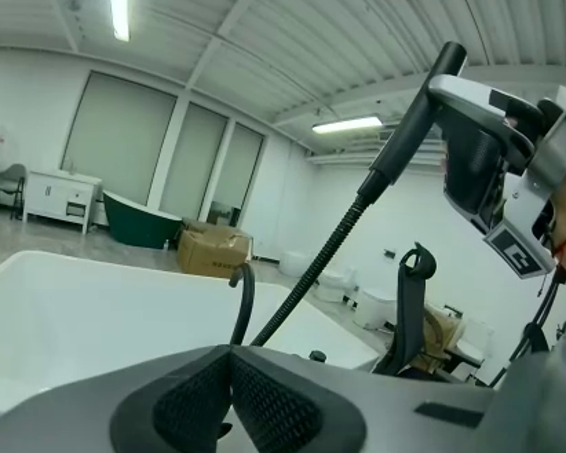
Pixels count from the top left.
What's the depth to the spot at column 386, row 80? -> Approximately 226.8 centimeters.
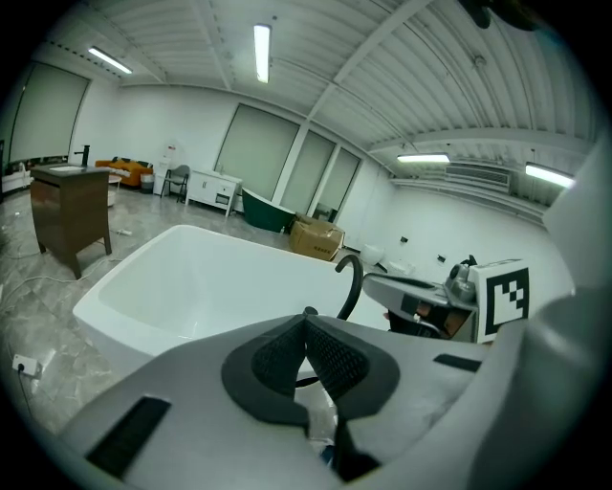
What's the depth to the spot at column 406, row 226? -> Approximately 350.9 centimeters.
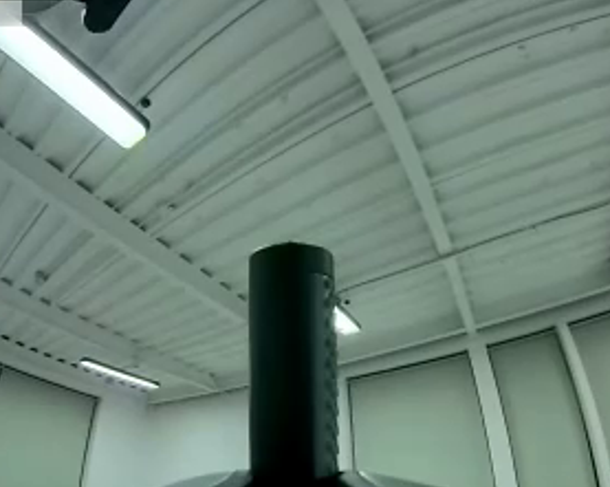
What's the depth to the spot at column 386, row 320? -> Approximately 369.7 centimeters.
